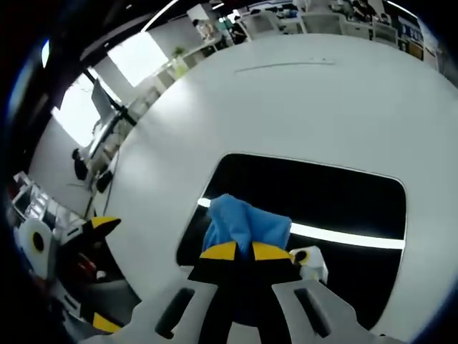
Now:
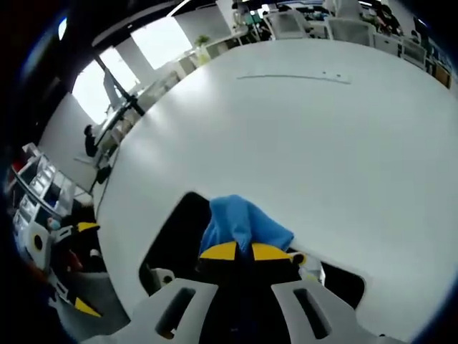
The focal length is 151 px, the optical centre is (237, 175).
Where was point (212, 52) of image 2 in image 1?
[189, 62]
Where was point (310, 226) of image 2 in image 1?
[343, 154]
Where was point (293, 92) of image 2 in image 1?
[290, 75]
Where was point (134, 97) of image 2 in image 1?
[124, 108]
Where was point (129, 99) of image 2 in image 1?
[119, 109]
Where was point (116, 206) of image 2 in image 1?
[127, 204]
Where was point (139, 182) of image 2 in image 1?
[153, 172]
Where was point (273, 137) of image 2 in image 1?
[288, 105]
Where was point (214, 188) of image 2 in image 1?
[249, 148]
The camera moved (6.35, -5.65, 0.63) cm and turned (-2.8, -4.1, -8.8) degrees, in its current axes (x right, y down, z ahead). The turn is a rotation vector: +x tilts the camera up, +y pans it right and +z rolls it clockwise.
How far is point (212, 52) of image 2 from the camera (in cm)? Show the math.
In image 1: (189, 62)
Lens distortion: too large to triangulate
Depth by eye ≈ 266.5 cm
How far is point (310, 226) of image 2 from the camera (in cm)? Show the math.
In image 1: (343, 154)
Lens distortion: too large to triangulate
Depth by eye ≈ 12.1 cm
